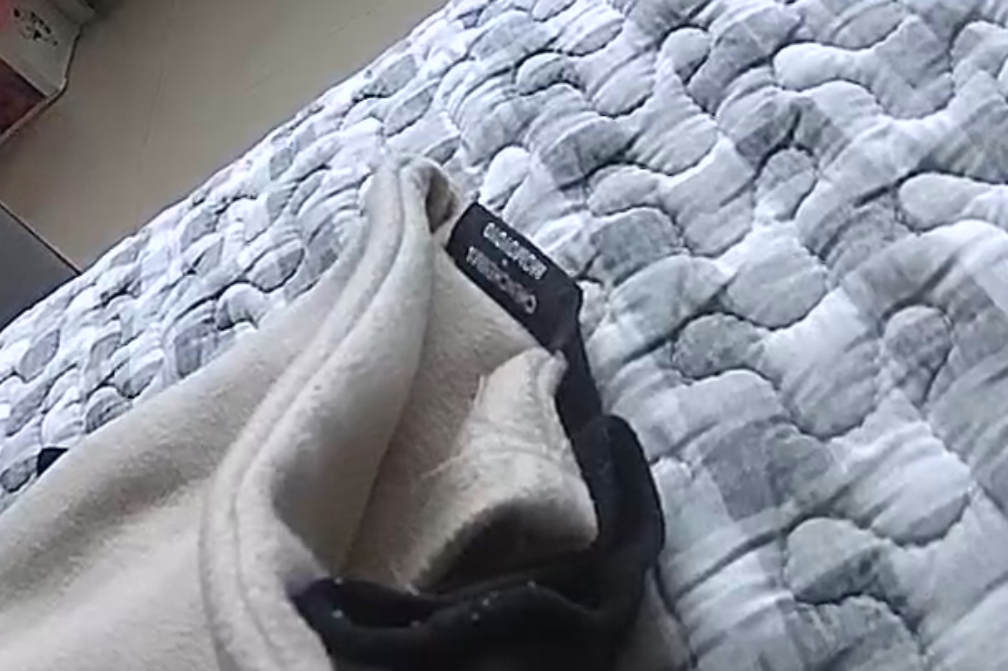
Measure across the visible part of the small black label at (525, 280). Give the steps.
Actual size ≈ 2.7 cm
Edges: (459, 219), (577, 329)
Size in the image = √((577 − 459)² + (329 − 219)²) = 161 px
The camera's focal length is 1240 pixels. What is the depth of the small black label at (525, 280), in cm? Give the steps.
Distance = focal length × actual size ÷ size in the image = 1240 × 2.7 ÷ 161 = 20.8 cm
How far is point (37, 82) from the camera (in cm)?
187.6
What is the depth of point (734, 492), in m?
0.180
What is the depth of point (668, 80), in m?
0.248
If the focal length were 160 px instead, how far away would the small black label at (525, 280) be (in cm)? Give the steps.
Distance = focal length × actual size ÷ size in the image = 160 × 2.7 ÷ 161 = 2.7 cm
